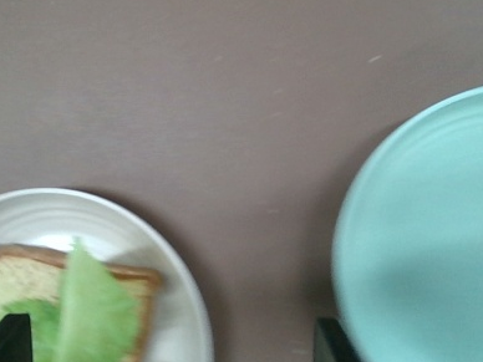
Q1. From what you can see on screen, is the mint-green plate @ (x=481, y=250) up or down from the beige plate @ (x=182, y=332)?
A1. Up.

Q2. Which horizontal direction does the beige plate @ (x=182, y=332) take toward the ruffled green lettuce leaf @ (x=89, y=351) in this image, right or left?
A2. Left.

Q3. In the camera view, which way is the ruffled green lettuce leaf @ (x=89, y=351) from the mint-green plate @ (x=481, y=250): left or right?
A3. Left.

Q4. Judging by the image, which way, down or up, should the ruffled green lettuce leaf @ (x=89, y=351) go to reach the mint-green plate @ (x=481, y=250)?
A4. Up.

